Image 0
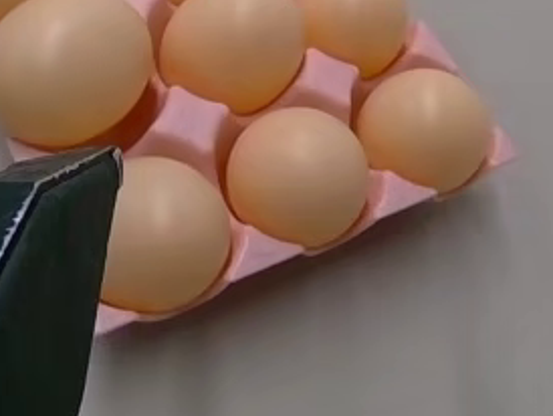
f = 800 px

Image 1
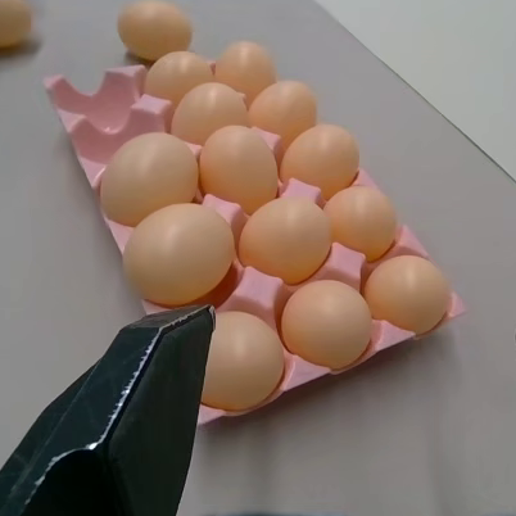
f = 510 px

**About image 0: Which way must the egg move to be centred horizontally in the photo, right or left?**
Right

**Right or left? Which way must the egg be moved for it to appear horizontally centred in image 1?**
Right

